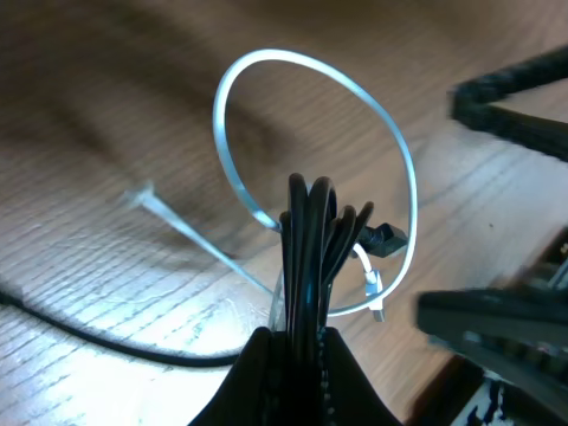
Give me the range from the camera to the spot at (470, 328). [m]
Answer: I'd estimate 0.092 m.
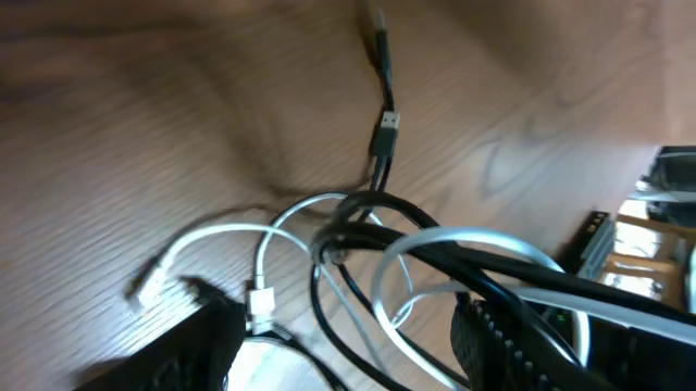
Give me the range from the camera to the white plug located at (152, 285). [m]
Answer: I'd estimate 0.180 m.
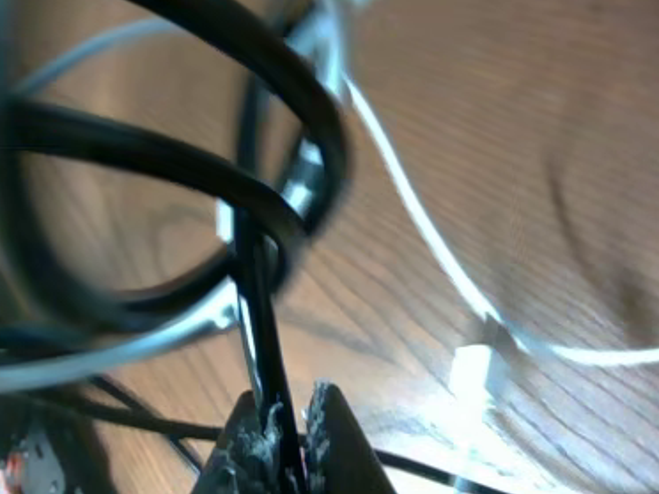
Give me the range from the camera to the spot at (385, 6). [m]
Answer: I'd estimate 0.290 m.
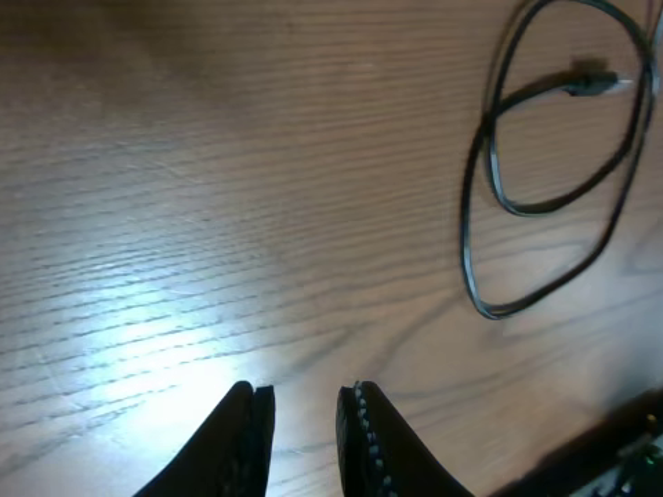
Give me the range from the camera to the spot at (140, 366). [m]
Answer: I'd estimate 0.187 m.
